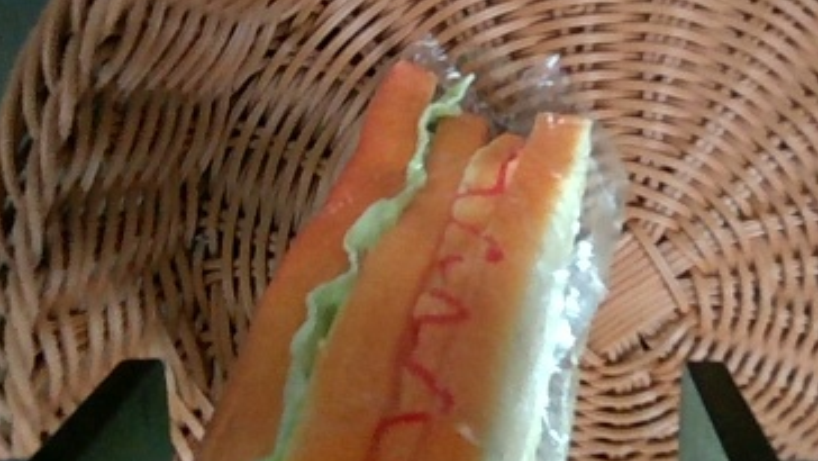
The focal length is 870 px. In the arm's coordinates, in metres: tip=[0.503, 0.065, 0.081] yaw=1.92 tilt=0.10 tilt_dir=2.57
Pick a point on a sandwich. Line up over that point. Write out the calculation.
Sandwich: pixel (412, 349)
Spot straight below the gripper: (431, 381)
Error right in the picture ~ -0.003 m
Error up in the picture ~ 0.015 m
Picture right, in the arm's axes = (cos(yaw), sin(yaw)) = (cos(1.92), sin(1.92)) = (-0.342, 0.940)
Picture up, in the arm's axes = (-sin(yaw), cos(yaw)) = (-0.940, -0.342)
Move = error right * picture right + error up * picture up = -0.003 * (-0.342, 0.940) + 0.015 * (-0.940, -0.342) = (-0.013, -0.008) m
Goal = tip + move = (0.503, 0.065) + (-0.013, -0.008) = (0.490, 0.057) m
Length of the move = sqrt((-0.013)**2 + (-0.008)**2) = 0.015 m
Lined up to begin with (within 0.02 m)? 0.015 < 0.02, so yes
